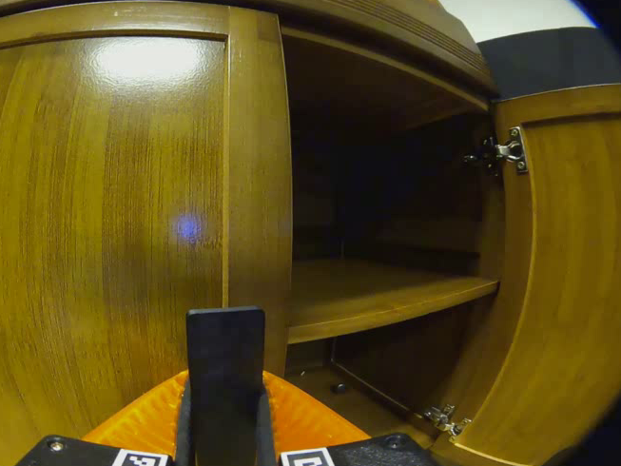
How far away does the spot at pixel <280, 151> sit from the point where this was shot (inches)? 5.7 inches
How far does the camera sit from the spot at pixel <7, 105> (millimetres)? 75 millimetres
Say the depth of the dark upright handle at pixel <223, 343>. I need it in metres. 0.101 metres
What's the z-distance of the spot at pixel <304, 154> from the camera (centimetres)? 53.0 centimetres
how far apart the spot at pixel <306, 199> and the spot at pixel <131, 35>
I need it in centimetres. 45.7 centimetres
